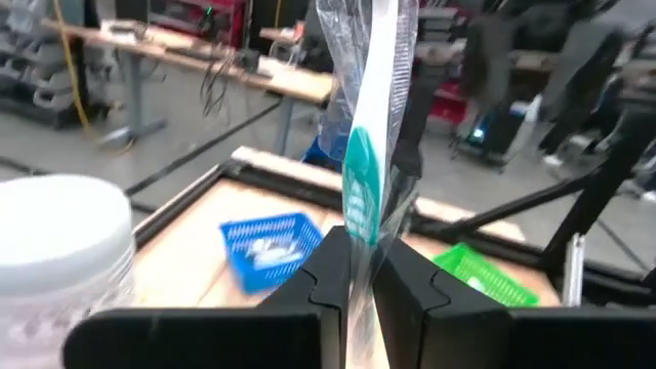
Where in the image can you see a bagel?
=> No bagel in this image.
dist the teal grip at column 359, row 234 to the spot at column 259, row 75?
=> 2.07 m.
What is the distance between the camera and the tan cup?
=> Tan cup not visible.
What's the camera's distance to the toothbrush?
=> 0.09 m.
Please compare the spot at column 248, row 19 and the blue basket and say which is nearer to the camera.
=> The blue basket.
